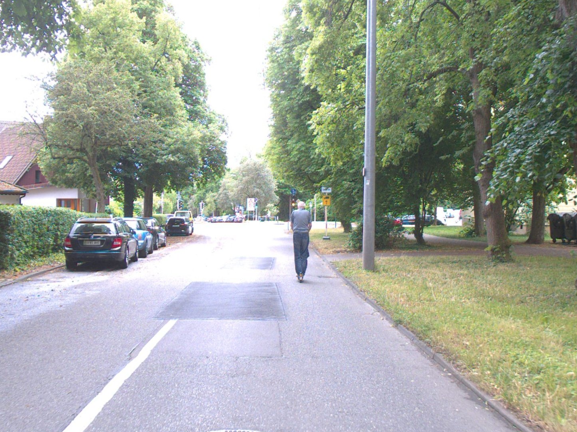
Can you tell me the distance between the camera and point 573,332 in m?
7.80

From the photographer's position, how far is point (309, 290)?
1371 cm

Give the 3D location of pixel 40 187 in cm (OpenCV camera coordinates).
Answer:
(-1811, -198, 4689)

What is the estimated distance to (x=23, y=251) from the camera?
17.1 meters

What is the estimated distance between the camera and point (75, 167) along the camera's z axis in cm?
3757

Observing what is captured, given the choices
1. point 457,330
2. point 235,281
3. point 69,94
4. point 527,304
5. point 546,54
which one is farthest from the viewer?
point 69,94

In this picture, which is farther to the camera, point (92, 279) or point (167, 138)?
point (167, 138)

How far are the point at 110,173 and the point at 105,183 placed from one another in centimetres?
190

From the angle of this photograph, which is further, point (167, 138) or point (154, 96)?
point (154, 96)

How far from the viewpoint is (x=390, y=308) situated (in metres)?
10.4

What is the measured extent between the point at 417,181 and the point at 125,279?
15432 mm

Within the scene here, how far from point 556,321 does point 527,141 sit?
367 centimetres

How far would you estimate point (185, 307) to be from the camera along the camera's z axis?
1088 cm

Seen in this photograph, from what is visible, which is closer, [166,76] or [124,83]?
[124,83]

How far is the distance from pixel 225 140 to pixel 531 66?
3708 cm

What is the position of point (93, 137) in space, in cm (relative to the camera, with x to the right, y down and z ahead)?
(-942, -360, 3105)

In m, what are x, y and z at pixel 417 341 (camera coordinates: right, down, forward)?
(1.62, 1.50, 8.14)

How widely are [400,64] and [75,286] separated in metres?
9.97

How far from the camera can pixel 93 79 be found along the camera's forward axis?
30687mm

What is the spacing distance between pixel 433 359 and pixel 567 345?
1.63m

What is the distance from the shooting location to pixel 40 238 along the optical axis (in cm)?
1961

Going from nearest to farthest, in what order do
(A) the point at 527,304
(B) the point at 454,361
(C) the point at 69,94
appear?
(B) the point at 454,361, (A) the point at 527,304, (C) the point at 69,94

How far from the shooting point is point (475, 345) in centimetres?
725
